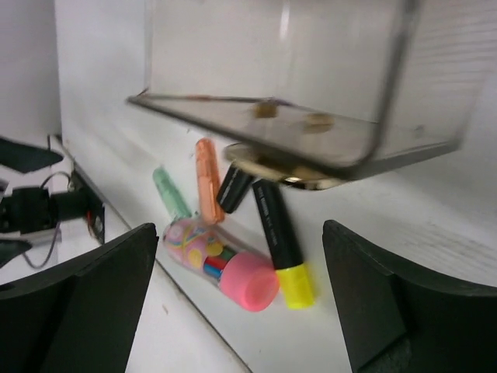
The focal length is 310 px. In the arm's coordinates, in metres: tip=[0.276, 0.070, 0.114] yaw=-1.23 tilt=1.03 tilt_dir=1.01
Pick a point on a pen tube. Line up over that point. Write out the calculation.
Pen tube: pixel (221, 268)
Going straight down, the gripper lands at: (339, 202)
Error right in the picture ~ -0.090 m
Error up in the picture ~ -0.062 m
Picture right, in the arm's axes = (cos(yaw), sin(yaw)) = (cos(-1.23), sin(-1.23)) = (0.334, -0.942)
Picture up, in the arm's axes = (-sin(yaw), cos(yaw)) = (0.942, 0.334)
Move = error right * picture right + error up * picture up = -0.090 * (0.334, -0.942) + (-0.062) * (0.942, 0.334) = (-0.088, 0.064) m
Target = tip + move = (0.276, 0.070) + (-0.088, 0.064) = (0.188, 0.134) m
Distance to move = sqrt((-0.088)**2 + 0.064**2) = 0.109 m
Already lined up (within 0.02 m)? 0.109 >= 0.02, so no
